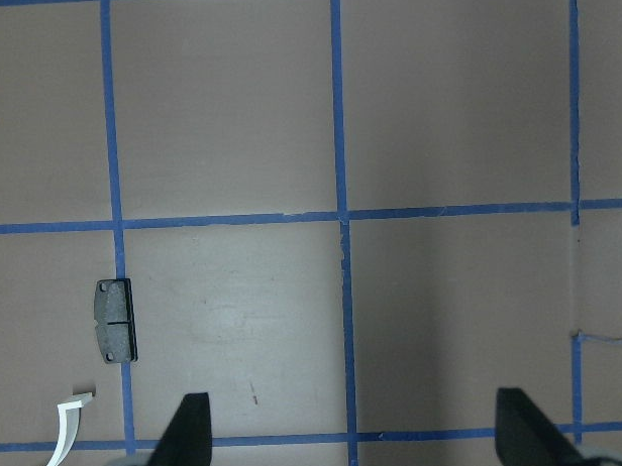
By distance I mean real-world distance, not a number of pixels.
Between the spot at pixel (144,242) and the spot at pixel (602,200), how far is it?
Answer: 485 millimeters
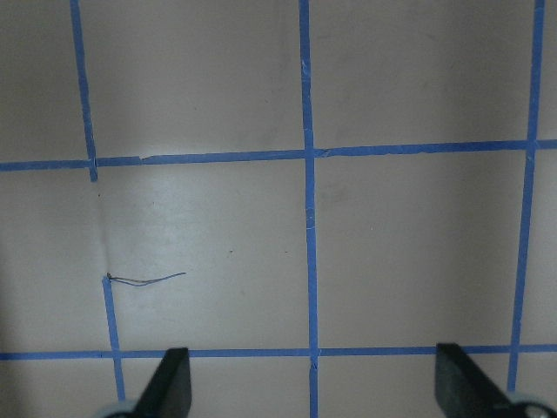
Between the spot at pixel (31,285) and the spot at pixel (16,257), how far is it?
Answer: 38 millimeters
